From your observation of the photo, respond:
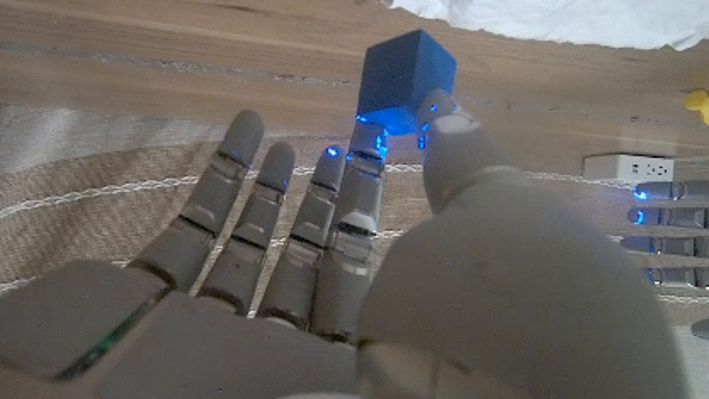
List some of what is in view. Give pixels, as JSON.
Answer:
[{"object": "blue block", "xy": [407, 75]}]

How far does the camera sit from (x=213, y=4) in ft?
0.73

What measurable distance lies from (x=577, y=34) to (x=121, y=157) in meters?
0.56

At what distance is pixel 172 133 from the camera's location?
55.5 cm

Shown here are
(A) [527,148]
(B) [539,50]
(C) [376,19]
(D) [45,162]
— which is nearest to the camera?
(C) [376,19]

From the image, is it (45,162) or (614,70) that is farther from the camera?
(45,162)

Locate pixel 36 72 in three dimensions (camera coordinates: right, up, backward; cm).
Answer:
(-31.3, 11.6, -34.7)

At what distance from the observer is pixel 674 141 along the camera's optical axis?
0.61 m

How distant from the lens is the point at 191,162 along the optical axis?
563mm

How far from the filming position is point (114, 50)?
0.952ft

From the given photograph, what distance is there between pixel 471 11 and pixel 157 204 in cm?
50.0

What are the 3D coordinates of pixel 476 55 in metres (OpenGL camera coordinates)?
(0.088, 0.098, -0.303)

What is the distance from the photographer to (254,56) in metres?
0.30

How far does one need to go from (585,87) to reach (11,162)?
69.5 centimetres

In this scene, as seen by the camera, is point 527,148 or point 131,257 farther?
point 527,148

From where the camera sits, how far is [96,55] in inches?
11.87

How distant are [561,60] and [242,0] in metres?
0.24

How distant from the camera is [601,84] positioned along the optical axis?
36.6 centimetres
